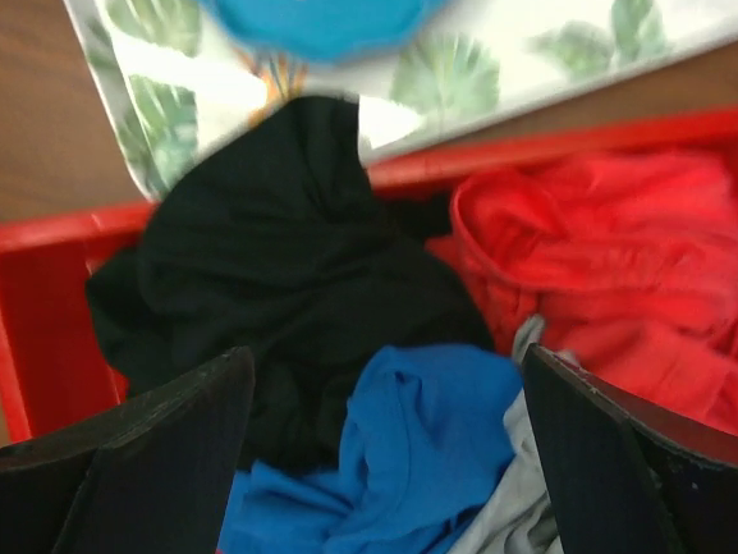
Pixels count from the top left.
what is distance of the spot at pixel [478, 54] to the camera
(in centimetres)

32.0

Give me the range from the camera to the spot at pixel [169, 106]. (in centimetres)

33.5

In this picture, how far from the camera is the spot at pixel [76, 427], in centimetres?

8.8

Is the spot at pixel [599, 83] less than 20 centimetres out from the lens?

No

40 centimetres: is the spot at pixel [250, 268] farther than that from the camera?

No

